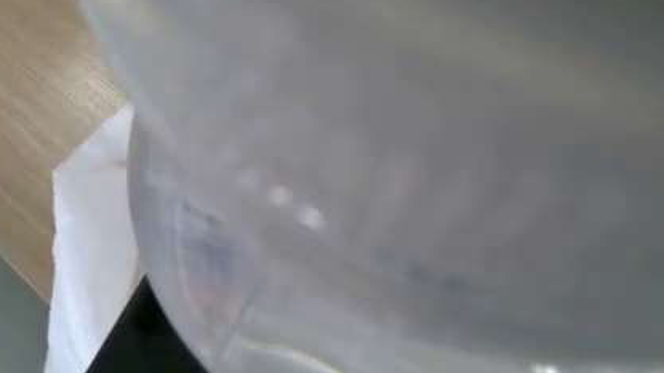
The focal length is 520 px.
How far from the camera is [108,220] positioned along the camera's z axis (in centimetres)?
27.3

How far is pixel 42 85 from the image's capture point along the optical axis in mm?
368

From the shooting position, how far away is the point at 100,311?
10.16 inches

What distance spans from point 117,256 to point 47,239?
0.071 meters

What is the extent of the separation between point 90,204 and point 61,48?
173 mm

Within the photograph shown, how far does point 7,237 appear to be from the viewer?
0.311 meters

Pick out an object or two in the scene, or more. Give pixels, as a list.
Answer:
- bottle [448, 154]

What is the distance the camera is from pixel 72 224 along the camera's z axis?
0.886ft

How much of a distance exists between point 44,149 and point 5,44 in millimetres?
115

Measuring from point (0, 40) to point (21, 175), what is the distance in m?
0.133

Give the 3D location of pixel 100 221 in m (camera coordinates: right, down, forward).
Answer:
(-0.123, 0.019, 0.272)

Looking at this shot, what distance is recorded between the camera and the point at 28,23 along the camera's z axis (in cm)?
40.1

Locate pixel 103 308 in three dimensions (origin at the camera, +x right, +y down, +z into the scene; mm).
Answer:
(-116, 62, 259)

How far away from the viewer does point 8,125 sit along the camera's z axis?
0.353 m

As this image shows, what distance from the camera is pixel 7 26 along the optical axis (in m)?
0.401
